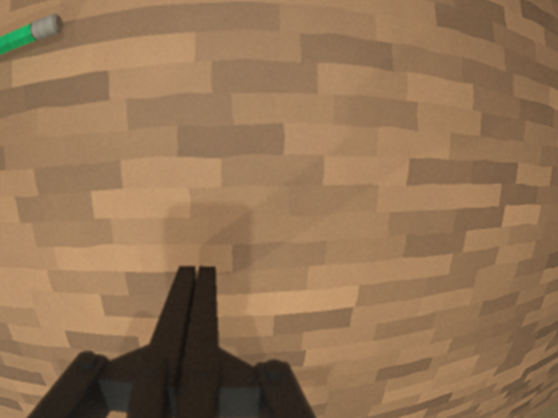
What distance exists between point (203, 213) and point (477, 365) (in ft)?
0.668

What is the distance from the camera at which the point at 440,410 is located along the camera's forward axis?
0.595 ft

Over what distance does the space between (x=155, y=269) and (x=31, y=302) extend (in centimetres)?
6.6

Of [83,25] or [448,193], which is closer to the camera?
[83,25]

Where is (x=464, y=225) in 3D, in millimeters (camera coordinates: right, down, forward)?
(88, 8, 135)

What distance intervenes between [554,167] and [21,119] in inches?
10.35

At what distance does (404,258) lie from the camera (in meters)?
0.133

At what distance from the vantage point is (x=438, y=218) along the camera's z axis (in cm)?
13.1

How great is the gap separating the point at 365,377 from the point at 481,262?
0.085 m

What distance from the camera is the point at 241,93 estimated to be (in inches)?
4.05

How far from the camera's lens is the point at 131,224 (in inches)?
4.27

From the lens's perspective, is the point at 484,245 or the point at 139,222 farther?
the point at 484,245

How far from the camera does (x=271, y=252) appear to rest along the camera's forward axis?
12.1 cm

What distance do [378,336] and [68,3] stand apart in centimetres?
19.5

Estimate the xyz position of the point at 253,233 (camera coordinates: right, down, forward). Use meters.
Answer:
(-0.009, 0.009, 0.118)

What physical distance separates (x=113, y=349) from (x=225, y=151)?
0.102 m

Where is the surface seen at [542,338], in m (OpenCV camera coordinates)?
(0.221, 0.102, 0.188)

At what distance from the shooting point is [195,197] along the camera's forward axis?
0.110 meters

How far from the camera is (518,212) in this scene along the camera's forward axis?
0.141 m

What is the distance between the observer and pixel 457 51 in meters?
0.112
